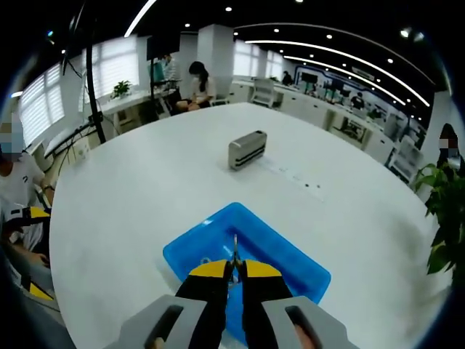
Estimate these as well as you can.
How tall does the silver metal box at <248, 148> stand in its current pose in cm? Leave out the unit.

6.7

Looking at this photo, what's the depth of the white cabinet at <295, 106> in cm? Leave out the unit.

206.1

